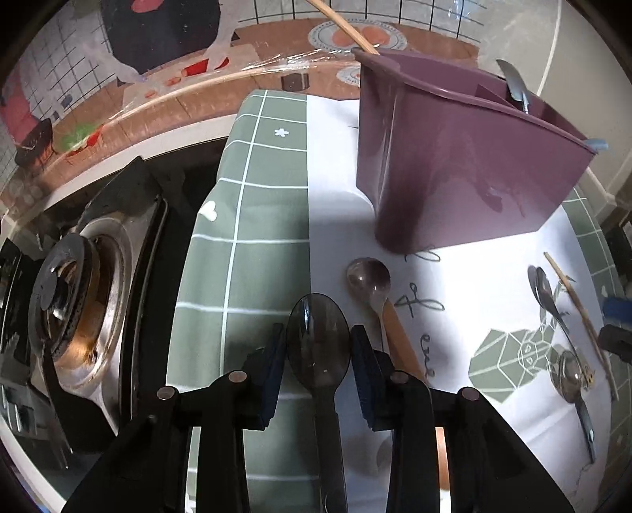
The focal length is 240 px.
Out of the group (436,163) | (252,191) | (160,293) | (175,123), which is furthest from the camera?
(175,123)

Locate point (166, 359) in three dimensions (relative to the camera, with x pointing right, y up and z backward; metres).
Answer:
(-0.091, -0.056, -0.118)

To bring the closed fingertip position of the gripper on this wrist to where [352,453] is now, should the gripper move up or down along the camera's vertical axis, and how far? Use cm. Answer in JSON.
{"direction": "down", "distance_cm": 6.1}

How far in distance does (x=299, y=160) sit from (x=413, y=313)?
0.148m

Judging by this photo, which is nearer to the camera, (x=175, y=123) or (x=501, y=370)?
(x=501, y=370)

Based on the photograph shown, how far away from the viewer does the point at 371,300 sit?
0.137 m

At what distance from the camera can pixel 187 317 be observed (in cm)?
12.1

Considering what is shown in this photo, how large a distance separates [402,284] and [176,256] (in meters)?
0.152

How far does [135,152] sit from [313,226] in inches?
11.58

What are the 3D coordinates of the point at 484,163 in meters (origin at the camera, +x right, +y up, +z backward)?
(0.077, 0.047, -0.085)

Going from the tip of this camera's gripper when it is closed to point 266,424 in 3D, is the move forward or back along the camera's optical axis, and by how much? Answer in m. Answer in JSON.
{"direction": "back", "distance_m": 0.062}

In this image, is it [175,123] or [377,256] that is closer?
[377,256]

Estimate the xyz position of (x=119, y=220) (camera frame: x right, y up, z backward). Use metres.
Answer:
(-0.181, 0.043, -0.165)

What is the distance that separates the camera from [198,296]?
12.8cm

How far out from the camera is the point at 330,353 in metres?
0.113

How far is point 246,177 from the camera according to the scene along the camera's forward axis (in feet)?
0.563

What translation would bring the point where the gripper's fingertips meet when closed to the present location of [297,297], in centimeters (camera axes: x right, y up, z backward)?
(-1.1, 1.7, -0.9)

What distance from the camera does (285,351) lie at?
0.114 meters

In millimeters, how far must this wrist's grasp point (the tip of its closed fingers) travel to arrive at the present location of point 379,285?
45

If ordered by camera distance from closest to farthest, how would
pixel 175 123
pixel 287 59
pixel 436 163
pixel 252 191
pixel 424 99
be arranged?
pixel 424 99 → pixel 436 163 → pixel 252 191 → pixel 287 59 → pixel 175 123

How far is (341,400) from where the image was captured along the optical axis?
0.369 ft

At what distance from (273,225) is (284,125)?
12.3 centimetres

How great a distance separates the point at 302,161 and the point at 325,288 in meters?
0.113

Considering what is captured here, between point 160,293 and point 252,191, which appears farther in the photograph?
point 252,191

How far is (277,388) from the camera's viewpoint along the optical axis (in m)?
0.089

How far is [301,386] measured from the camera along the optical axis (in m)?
0.115

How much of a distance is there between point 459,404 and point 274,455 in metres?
0.091
